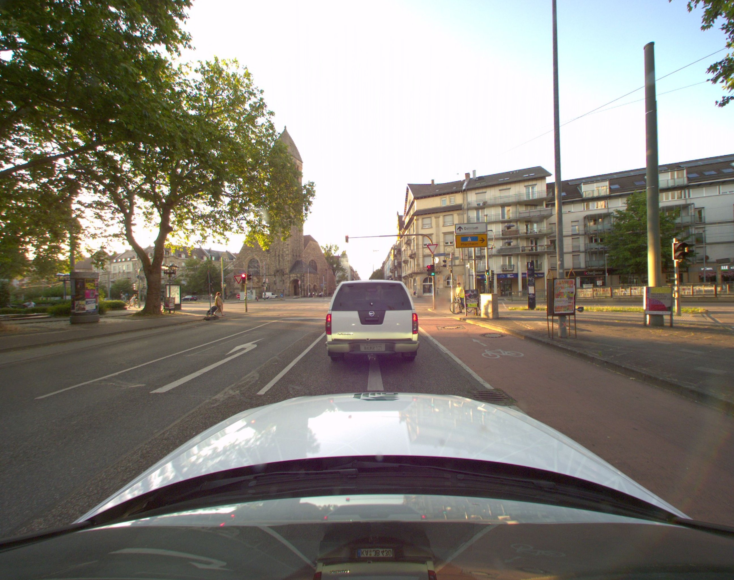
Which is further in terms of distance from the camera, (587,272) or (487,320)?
(587,272)

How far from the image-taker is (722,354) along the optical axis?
5.20 m

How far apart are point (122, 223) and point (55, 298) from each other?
63.2 feet

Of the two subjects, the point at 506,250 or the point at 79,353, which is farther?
the point at 506,250

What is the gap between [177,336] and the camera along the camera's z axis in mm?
10737

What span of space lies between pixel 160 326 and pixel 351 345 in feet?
44.9

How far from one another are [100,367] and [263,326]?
609 cm

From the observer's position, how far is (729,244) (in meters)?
37.8

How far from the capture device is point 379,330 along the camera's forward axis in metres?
5.12

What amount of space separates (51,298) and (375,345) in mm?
43616

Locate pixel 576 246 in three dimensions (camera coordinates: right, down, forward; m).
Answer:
(33.53, -6.86, 45.17)

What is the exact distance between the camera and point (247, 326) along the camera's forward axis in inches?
490

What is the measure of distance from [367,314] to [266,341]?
4715 millimetres

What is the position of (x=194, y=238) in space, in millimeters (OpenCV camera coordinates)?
(-16725, -4645, 25885)

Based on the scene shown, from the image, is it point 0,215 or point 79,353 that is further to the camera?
point 0,215

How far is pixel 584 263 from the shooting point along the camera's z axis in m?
44.5

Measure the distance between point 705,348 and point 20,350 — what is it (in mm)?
18642

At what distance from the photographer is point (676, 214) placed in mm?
35110

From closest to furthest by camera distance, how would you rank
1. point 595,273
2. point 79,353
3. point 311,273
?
point 79,353 < point 595,273 < point 311,273

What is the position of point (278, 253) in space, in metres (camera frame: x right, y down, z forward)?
(-26.89, -9.85, 79.04)

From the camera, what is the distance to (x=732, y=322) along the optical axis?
996cm

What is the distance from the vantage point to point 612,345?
6.02 metres

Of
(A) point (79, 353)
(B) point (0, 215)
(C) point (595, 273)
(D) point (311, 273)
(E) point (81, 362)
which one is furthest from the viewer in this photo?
(D) point (311, 273)
